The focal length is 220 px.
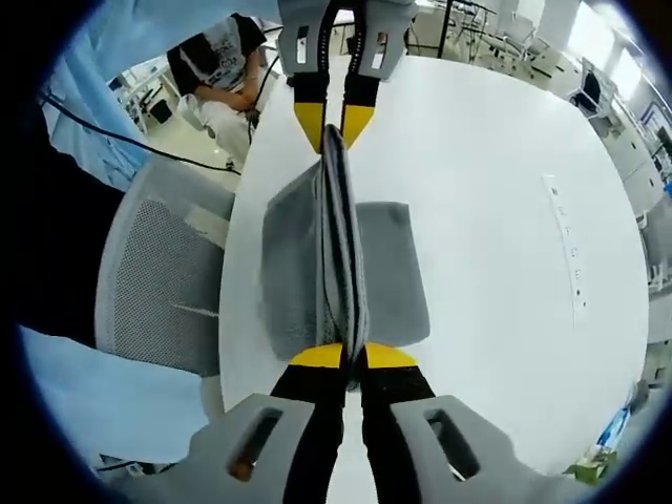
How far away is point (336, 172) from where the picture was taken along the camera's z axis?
13.8 centimetres

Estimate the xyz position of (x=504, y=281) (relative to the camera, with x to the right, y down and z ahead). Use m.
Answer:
(0.215, 0.052, 0.243)

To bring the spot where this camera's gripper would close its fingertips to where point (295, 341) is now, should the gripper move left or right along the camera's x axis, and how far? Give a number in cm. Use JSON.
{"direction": "left", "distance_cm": 7.3}

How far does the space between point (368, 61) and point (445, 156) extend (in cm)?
25.9

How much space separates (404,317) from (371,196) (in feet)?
0.544

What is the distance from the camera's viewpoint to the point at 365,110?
0.133m

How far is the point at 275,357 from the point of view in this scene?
24.3 centimetres

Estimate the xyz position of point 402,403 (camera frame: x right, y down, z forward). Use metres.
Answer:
(0.017, 0.049, 0.054)

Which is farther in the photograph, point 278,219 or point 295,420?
point 278,219

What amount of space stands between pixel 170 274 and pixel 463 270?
398 mm

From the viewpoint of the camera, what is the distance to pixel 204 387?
0.219 m

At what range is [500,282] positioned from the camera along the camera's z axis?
24.4 centimetres

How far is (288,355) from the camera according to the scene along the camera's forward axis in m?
0.242

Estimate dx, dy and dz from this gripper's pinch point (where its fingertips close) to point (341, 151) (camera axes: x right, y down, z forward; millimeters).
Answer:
(-14, -117, 13)

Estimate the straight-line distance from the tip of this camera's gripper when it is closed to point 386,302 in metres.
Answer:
0.128

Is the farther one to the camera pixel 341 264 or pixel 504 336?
pixel 504 336

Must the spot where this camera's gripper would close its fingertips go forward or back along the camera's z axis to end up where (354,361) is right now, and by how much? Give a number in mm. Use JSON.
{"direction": "back", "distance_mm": 25}

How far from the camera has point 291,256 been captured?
0.282 metres

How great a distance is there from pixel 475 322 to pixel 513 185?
0.242 metres

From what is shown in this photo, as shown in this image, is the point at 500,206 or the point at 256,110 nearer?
the point at 500,206

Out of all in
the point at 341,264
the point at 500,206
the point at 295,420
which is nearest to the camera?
the point at 295,420

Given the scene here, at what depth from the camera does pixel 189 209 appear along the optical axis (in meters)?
0.273

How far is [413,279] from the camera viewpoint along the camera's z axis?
0.847 ft

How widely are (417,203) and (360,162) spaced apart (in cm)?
10.8

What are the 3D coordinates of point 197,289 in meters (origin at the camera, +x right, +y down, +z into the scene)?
(-0.221, 0.068, 0.271)

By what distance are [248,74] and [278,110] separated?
28.17 inches

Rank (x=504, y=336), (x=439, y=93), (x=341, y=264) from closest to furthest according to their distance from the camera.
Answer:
(x=341, y=264) → (x=504, y=336) → (x=439, y=93)
